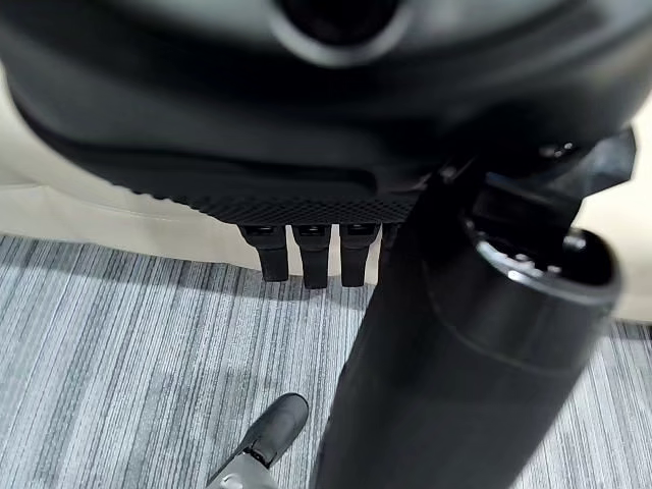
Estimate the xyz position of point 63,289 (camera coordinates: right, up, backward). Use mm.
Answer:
(-553, -67, -613)

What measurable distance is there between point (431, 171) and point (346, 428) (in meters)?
0.072

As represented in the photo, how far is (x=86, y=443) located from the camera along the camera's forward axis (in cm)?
51.2

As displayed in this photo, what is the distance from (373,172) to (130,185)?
0.057 meters

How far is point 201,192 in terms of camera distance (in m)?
0.073

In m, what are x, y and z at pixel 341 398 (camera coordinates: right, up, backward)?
(0.000, -0.043, -0.092)

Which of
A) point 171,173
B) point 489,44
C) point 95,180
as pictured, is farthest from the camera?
point 95,180

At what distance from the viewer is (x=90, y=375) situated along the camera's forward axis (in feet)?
1.829

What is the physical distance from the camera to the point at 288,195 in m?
0.075

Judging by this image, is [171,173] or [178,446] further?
[178,446]

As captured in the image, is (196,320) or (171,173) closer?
(171,173)

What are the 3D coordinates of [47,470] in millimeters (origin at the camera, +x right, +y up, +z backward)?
(-476, -346, -486)

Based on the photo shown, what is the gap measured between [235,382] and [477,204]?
2.032ft

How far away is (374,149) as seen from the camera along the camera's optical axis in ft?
0.199

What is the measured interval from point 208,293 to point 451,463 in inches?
25.51

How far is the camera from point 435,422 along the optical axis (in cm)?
7.1

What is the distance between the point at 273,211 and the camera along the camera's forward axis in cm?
8.7

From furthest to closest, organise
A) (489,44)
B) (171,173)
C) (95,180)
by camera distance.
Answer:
(95,180)
(171,173)
(489,44)

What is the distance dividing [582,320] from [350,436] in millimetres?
63

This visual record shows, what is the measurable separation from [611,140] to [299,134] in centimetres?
5.8

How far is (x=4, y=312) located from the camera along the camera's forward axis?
22.93 inches

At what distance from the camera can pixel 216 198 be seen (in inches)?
2.99

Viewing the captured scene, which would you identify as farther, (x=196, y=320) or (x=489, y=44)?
(x=196, y=320)
